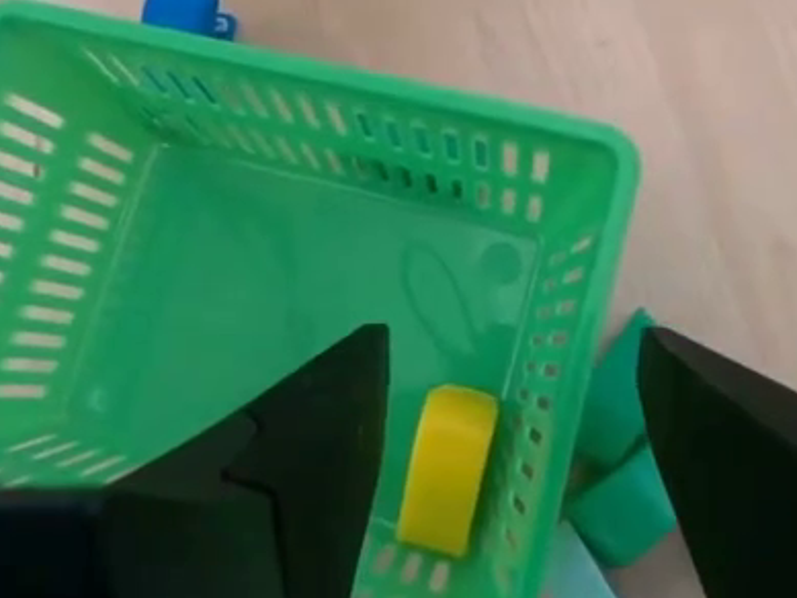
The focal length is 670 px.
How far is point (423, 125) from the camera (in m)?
0.143
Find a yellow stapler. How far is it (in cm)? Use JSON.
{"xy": [447, 467], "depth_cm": 15.1}
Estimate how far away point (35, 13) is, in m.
0.146
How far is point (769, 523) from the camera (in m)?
0.071
